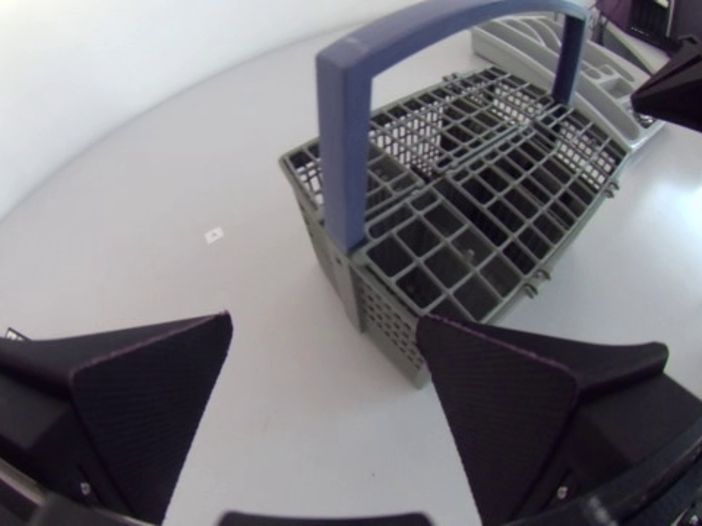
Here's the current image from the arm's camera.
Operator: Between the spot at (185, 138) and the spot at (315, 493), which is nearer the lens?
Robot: the spot at (315, 493)
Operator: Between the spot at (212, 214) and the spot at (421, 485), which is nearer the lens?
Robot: the spot at (421, 485)
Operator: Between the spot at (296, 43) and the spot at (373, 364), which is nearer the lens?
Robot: the spot at (373, 364)
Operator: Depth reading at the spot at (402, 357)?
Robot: 201mm
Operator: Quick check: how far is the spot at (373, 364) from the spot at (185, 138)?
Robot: 399mm
